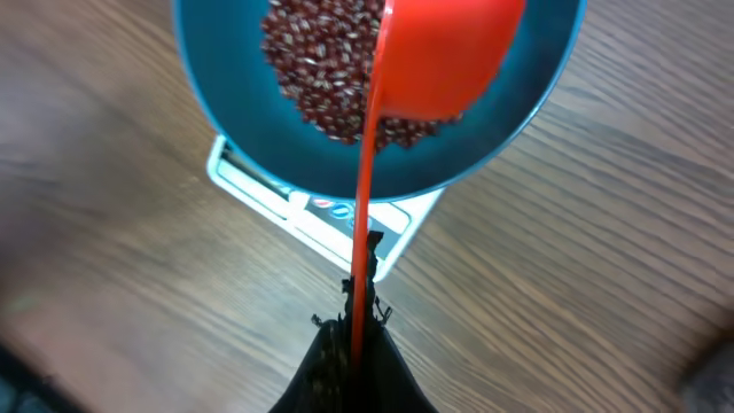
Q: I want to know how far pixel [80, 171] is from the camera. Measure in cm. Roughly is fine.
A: 32
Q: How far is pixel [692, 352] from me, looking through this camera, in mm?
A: 234
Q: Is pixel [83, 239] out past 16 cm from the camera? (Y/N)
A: Y
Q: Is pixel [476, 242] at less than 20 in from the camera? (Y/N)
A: Y
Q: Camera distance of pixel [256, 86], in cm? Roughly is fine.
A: 20
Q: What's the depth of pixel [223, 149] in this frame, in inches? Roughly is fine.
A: 11
